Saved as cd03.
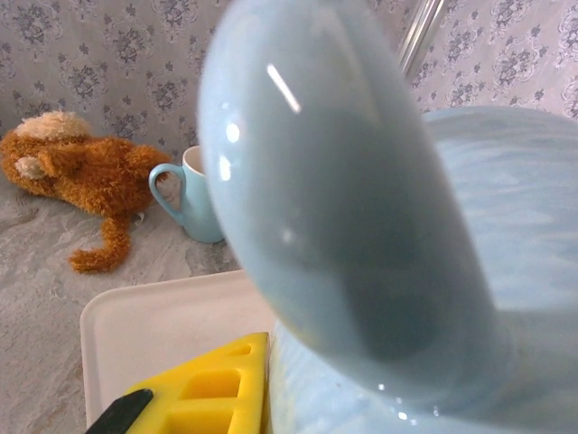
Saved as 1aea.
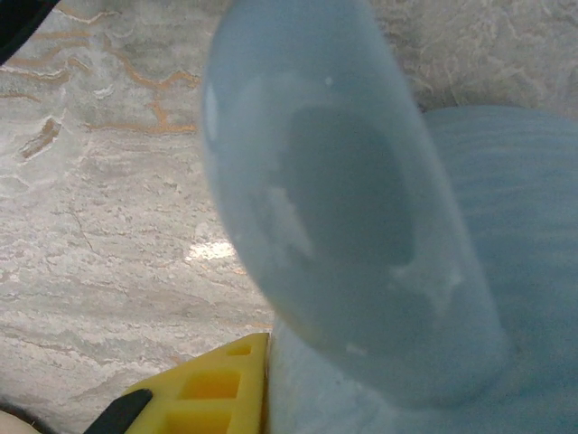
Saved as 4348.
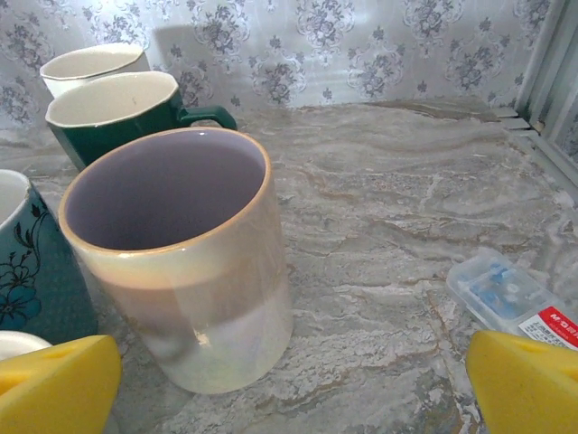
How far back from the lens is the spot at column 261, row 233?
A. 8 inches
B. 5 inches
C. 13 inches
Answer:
B. 5 inches
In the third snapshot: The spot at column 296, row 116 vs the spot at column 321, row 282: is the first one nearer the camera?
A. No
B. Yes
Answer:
A. No
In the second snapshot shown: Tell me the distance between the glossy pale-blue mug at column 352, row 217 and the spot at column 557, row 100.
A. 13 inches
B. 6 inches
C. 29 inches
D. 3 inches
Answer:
D. 3 inches
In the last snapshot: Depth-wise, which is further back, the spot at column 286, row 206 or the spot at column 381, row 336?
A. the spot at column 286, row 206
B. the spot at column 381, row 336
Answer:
A. the spot at column 286, row 206
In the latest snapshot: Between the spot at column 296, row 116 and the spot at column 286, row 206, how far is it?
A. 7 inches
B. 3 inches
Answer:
A. 7 inches
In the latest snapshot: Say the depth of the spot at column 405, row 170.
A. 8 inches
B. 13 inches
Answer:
B. 13 inches
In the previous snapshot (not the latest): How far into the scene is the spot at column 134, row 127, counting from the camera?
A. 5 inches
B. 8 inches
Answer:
A. 5 inches
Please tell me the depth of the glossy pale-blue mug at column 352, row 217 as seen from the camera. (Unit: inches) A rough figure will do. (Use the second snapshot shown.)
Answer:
3 inches
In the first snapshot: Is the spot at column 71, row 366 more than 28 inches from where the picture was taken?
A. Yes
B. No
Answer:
B. No
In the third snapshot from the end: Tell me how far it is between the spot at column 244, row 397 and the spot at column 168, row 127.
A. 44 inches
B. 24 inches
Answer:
B. 24 inches
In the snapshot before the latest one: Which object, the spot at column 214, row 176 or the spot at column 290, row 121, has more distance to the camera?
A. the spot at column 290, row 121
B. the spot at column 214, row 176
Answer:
B. the spot at column 214, row 176
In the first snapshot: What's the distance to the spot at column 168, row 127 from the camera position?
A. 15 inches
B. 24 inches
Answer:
B. 24 inches
